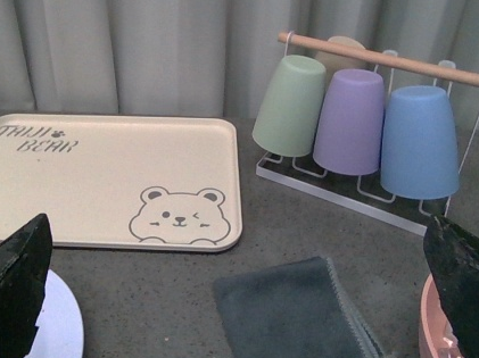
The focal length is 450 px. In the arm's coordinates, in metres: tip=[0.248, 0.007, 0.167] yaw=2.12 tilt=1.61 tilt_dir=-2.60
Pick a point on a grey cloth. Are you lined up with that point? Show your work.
Grey cloth: pixel (294, 323)
Where the gripper would land if it went straight down: below the image
Error right in the image ≈ 0.077 m
Error up in the image ≈ 0.193 m
Image right, in the arm's axes = (cos(yaw), sin(yaw)) = (cos(2.12), sin(2.12)) = (-0.522, 0.853)
Image up, in the arm's axes = (-sin(yaw), cos(yaw)) = (-0.853, -0.522)
Move = error right × image right + error up × image up = 0.077 × (-0.522, 0.853) + 0.193 × (-0.853, -0.522) = (-0.205, -0.035) m
Target = tip + move = (0.248, 0.007) + (-0.205, -0.035) = (0.043, -0.028) m
Length of the move = √((-0.205)² + (-0.035)²) = 0.208 m
Lined up (within 0.02 m)? 0.208 ≥ 0.02, so no
